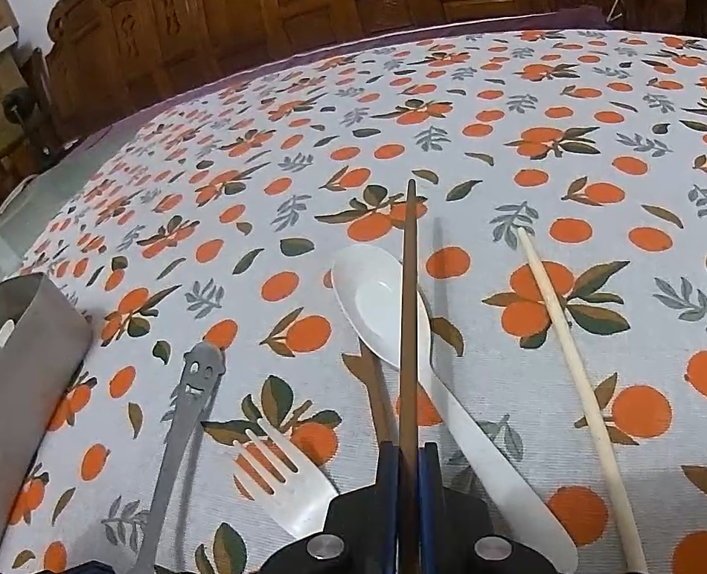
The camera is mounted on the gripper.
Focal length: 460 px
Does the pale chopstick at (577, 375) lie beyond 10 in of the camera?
no
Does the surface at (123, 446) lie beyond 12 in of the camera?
no
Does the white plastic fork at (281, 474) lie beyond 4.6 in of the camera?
yes
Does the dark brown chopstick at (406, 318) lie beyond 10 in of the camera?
no
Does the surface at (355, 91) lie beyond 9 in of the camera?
yes
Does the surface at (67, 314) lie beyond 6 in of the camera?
yes
